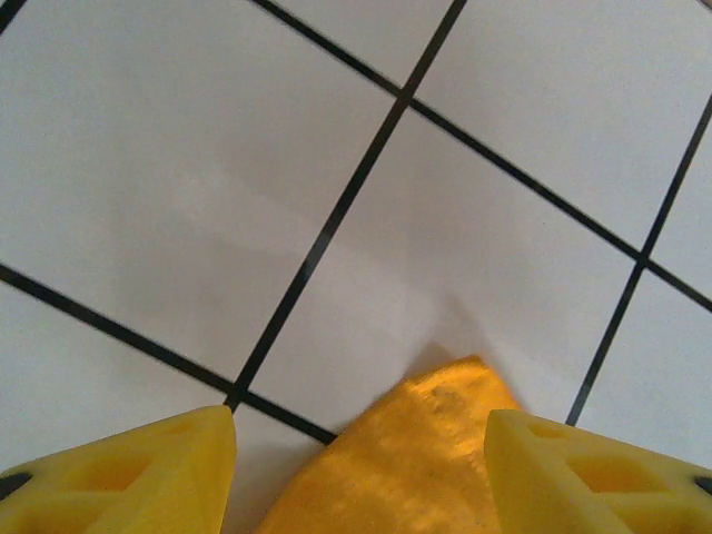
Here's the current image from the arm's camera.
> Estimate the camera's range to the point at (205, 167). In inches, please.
4.8 inches.
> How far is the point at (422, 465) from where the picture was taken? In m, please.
0.129 metres.
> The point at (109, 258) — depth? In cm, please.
11.5 centimetres.
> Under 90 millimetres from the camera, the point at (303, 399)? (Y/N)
N.
